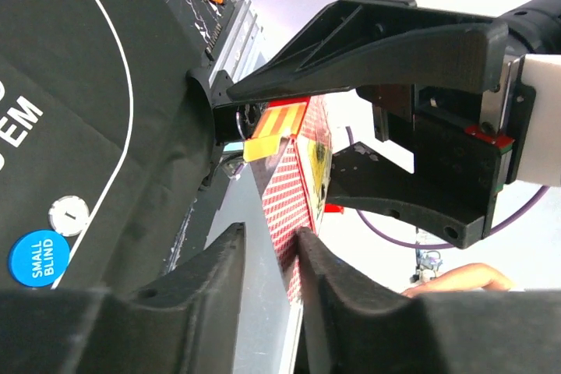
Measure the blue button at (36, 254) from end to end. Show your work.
Actual size ≈ 4.8 cm
Opposite edges: (21, 239), (58, 277)
Size in pixels = √((58 − 21)² + (277 − 239)²) = 53 px
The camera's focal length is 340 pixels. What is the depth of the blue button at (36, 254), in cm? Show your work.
Distance = focal length × actual size ÷ size in pixels = 340 × 4.8 ÷ 53 = 30.8 cm
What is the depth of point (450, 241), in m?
0.179
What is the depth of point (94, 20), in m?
0.361
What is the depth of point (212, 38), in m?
0.557
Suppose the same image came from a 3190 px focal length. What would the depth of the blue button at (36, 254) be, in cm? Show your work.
Distance = focal length × actual size ÷ size in pixels = 3190 × 4.8 ÷ 53 = 288.9 cm
